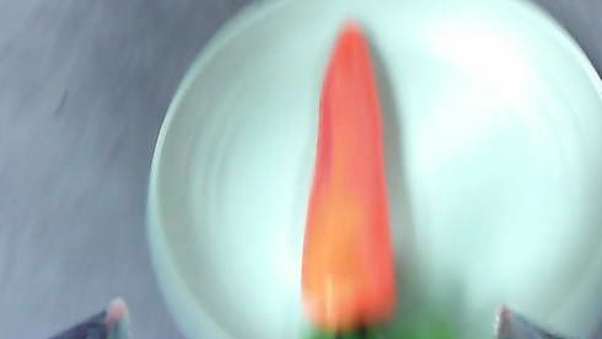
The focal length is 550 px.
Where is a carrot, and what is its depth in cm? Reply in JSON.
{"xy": [347, 258], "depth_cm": 21.3}
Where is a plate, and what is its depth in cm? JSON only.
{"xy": [510, 171], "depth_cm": 24.0}
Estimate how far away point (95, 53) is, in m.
0.293
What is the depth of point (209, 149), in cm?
27.2
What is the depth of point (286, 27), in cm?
26.1
